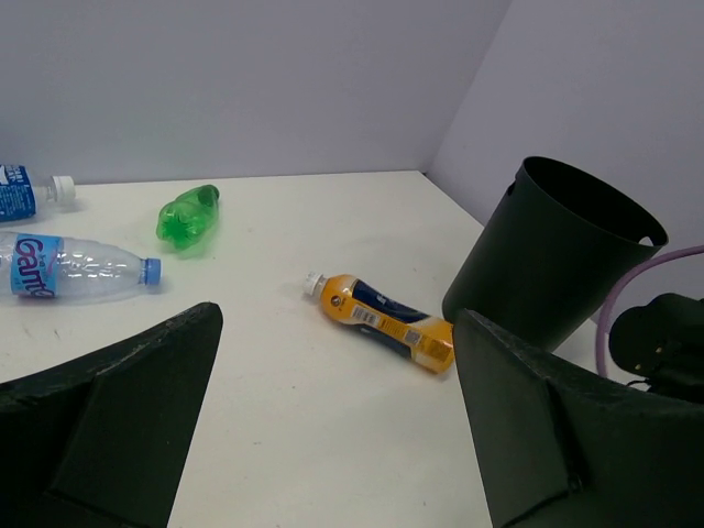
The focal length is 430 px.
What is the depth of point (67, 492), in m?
0.073
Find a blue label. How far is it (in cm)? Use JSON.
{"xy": [35, 257], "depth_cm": 42.6}
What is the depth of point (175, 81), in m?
0.600
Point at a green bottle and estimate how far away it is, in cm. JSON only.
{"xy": [189, 215], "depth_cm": 55.0}
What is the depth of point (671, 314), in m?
0.327
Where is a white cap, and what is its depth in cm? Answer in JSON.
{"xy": [64, 186], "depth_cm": 54.0}
